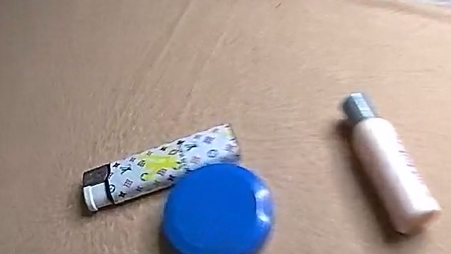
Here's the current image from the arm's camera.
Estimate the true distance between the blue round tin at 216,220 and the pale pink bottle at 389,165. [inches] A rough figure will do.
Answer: 3
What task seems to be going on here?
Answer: It looks like small items lying on a tan surface are about to be picked up or sorted, though no action is visible yet.
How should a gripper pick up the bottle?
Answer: Grip it gently across the sides of its body, since it is lying down and could roll.
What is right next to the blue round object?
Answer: The lighter with a colourful pattern is right next to the blue round object.
